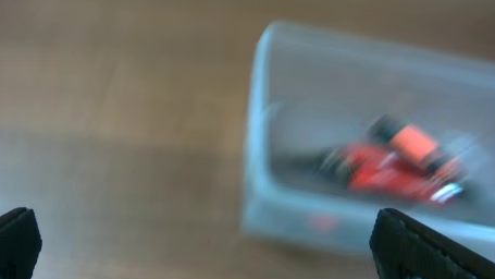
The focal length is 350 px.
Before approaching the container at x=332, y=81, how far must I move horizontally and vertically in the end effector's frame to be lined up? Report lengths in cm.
right by 13.8 cm and down by 8.2 cm

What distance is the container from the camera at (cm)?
39.6 cm

